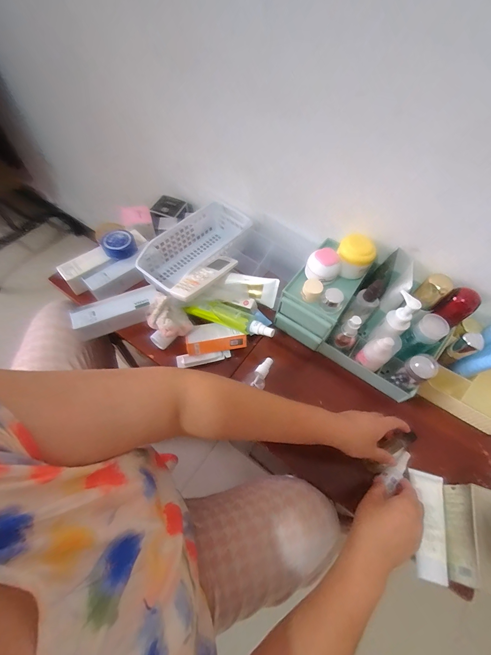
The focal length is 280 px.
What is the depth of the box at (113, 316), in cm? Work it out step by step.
Opposite edges: (71, 320), (157, 292)
True size ≈ 18.0 cm
Size in the image = √((157 − 71)² + (320 − 292)²) = 90 px
Distance = focal length × true size ÷ size in the image = 280 × 18.0 ÷ 90 = 56.0 cm
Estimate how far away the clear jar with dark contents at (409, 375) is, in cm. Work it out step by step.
Opposite edges: (394, 385), (432, 357)
True size ≈ 8.1 cm
Size in the image = √((432 − 394)² + (385 − 357)²) = 47 px
Distance = focal length × true size ÷ size in the image = 280 × 8.1 ÷ 47 = 48.3 cm
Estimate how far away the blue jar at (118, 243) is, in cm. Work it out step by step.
Opposite edges: (100, 244), (136, 244)
True size ≈ 7.8 cm
Size in the image = 136 − 100 = 36 px
Distance = focal length × true size ÷ size in the image = 280 × 7.8 ÷ 36 = 60.7 cm
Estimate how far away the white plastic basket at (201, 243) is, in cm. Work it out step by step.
Opposite edges: (148, 282), (248, 217)
True size ≈ 27.4 cm
Size in the image = √((248 − 148)² + (282 − 217)²) = 119 px
Distance = focal length × true size ÷ size in the image = 280 × 27.4 ÷ 119 = 64.5 cm
